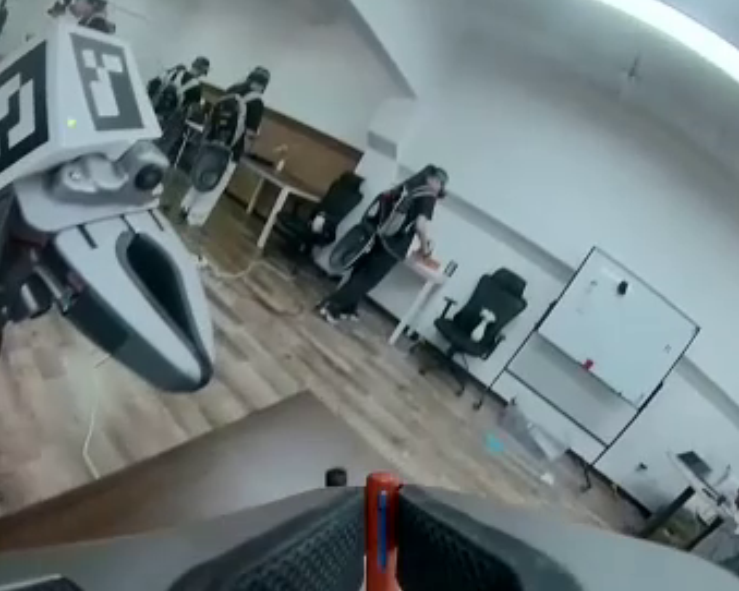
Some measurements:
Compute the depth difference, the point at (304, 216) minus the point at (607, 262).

1.17 m farther.

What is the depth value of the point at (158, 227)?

It's 0.19 m away.

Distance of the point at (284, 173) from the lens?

Roughly 3.93 m from the viewpoint.

